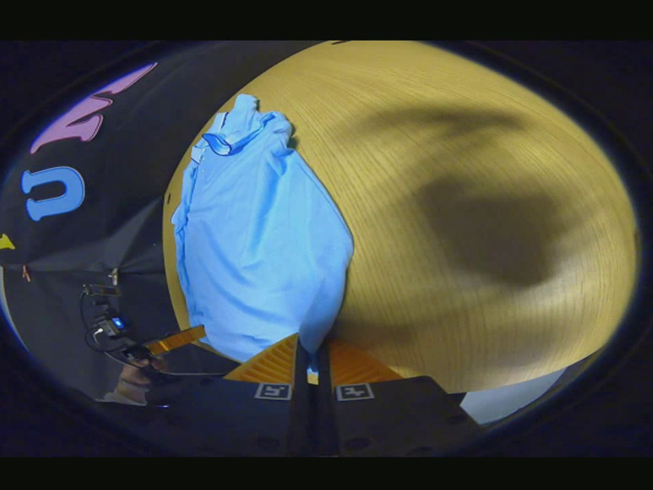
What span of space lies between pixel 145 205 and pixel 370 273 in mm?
813

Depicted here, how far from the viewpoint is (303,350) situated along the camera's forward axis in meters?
0.115

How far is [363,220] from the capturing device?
0.135 meters

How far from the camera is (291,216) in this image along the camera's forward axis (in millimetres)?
168

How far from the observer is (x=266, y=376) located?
7.7 cm

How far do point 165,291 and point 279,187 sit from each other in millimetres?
1031

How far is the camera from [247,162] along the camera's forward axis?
206 millimetres

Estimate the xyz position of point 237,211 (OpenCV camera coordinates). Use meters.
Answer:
(-0.096, -0.043, 0.209)

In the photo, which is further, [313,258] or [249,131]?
[249,131]

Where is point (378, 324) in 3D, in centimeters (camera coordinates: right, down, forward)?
(3.6, 5.9, 12.5)

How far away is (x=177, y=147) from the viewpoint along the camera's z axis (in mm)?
478

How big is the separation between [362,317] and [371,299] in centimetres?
1.7

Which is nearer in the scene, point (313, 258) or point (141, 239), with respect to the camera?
point (313, 258)

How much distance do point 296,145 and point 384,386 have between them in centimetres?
21.2

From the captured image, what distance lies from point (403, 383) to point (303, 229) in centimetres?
13.6

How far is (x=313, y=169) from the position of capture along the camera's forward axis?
16.0cm

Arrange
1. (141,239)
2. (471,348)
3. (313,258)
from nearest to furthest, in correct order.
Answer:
1. (471,348)
2. (313,258)
3. (141,239)

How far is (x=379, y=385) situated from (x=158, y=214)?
87.0cm

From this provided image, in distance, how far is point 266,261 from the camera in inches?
7.15

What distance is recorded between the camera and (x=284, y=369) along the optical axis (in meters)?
0.086

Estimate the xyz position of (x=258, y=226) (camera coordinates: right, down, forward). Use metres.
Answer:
(-0.063, -0.020, 0.185)

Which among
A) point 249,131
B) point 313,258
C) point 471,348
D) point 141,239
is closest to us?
point 471,348
